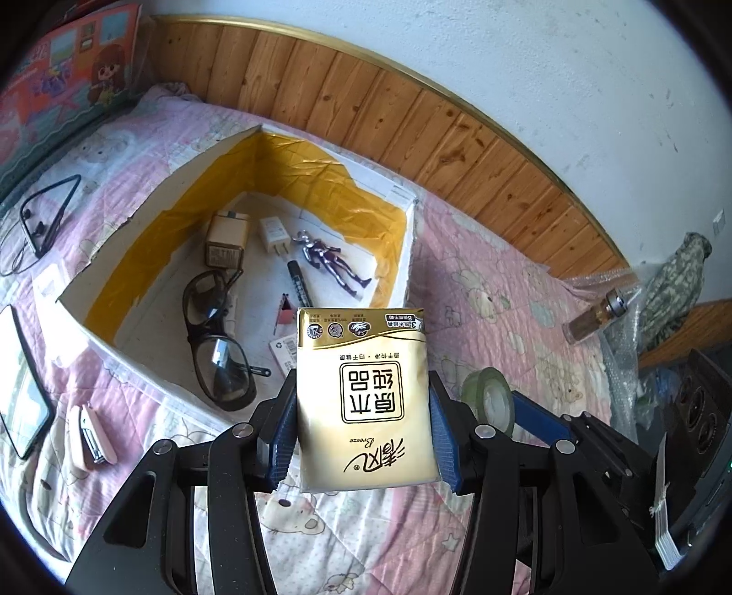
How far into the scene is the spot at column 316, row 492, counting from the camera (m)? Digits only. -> 0.087
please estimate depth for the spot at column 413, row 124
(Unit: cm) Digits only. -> 49.1
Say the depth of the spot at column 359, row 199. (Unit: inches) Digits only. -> 13.6
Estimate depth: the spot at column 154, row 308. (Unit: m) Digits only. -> 0.238
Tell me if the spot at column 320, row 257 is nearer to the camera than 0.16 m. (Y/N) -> N
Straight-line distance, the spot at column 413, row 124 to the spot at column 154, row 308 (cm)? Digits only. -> 55.4
